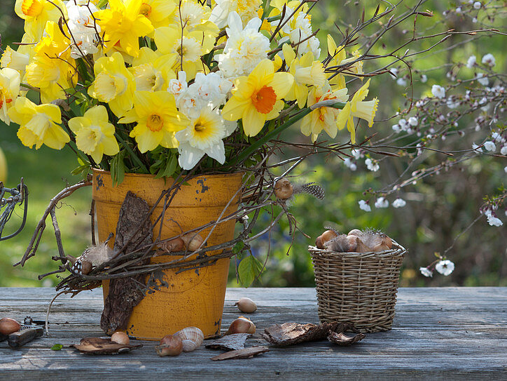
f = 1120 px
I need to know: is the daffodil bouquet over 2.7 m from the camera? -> no
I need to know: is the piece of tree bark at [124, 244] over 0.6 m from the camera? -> yes
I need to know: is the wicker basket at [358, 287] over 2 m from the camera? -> no
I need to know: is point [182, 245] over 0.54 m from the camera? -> yes
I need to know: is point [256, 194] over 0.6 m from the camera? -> yes
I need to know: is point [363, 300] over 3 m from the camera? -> no
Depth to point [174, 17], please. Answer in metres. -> 1.27 m
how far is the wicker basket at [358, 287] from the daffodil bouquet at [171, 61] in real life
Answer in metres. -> 0.37 m
